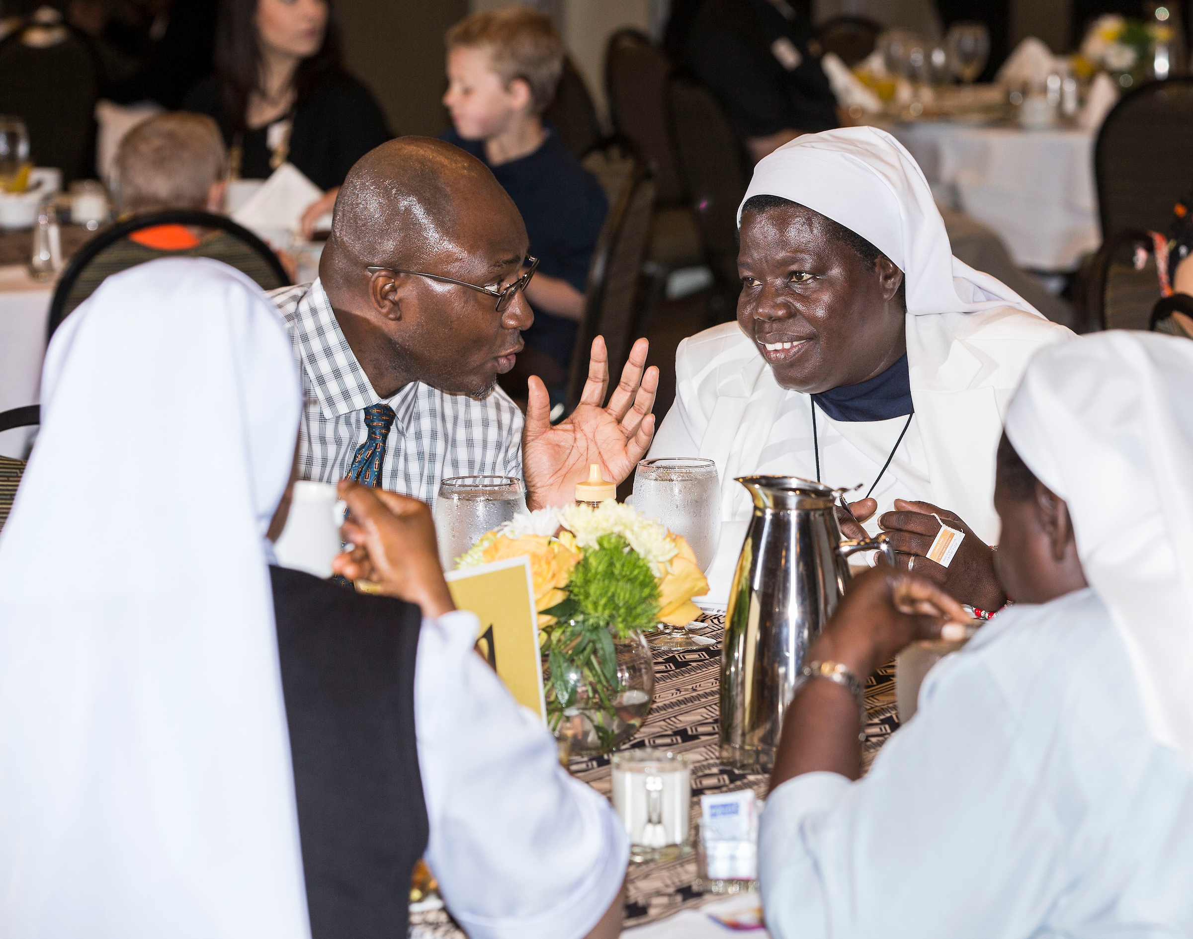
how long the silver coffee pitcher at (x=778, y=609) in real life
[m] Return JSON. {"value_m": 0.23}
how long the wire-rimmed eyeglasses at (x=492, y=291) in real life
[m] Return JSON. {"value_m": 0.17}
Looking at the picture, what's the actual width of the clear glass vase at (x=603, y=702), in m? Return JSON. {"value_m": 0.10}
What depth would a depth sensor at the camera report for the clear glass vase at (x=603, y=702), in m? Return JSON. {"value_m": 1.54}
